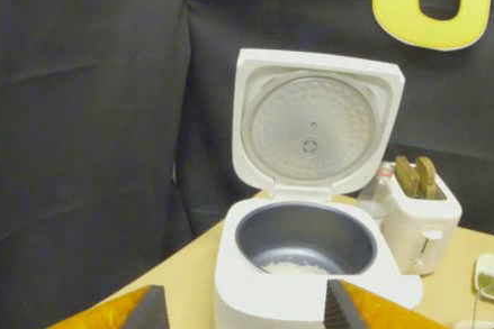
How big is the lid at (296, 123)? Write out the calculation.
Physical span ~ 25.5 cm
Edge pixels: (233, 118), (390, 132)
Span in pixels = sqrt((390 - 233)**2 + (132 - 118)**2) = 158 px
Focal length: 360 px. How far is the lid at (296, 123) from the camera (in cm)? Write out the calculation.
Distance from the camera = focal length * physical span / span in pixels = 360 * 25.5 / 158 = 58.1 cm
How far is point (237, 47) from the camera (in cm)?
105.2
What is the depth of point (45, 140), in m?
0.745
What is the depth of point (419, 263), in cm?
61.1
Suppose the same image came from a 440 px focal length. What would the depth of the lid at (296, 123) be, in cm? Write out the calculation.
Distance from the camera = focal length * physical span / span in pixels = 440 * 25.5 / 158 = 71.0 cm
